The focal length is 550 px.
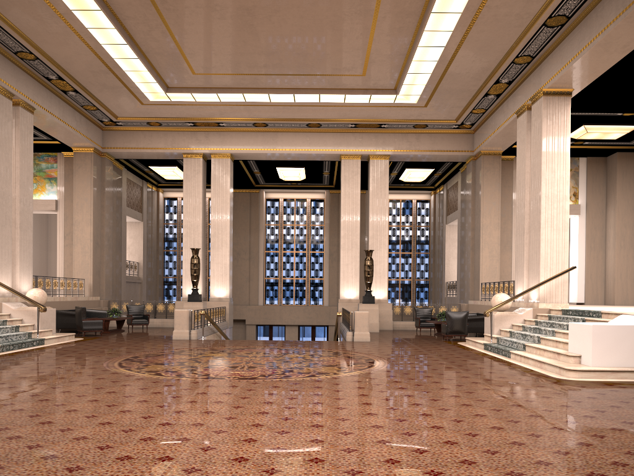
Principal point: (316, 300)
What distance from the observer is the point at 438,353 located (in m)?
11.8

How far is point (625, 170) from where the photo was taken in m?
19.1

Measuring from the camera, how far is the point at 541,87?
13.7 meters

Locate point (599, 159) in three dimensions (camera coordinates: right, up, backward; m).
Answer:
(10.26, 5.13, -19.85)

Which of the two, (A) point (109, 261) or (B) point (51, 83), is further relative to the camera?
(A) point (109, 261)

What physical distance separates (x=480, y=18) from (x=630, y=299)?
12.1 m

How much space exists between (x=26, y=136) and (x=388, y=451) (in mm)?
14697

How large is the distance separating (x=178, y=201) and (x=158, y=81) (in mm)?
11882

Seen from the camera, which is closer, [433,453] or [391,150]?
[433,453]

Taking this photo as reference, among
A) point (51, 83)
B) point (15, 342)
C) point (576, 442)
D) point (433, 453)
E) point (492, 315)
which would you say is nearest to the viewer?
point (433, 453)

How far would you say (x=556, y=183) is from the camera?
1345 centimetres

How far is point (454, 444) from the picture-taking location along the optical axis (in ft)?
15.1

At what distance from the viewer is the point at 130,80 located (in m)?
15.6

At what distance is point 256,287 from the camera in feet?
87.6

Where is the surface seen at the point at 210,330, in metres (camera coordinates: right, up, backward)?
(-3.24, -0.89, -16.63)

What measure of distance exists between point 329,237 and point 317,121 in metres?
8.38

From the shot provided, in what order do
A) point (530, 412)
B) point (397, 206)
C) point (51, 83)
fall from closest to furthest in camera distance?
point (530, 412)
point (51, 83)
point (397, 206)

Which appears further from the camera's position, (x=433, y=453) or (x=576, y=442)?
(x=576, y=442)

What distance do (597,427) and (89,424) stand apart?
483cm

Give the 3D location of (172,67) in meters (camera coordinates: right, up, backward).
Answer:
(-3.97, 6.40, -14.96)

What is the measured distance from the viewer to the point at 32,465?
3.91 meters

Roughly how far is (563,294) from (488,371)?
18.5ft

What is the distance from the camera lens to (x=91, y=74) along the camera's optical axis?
1521 cm
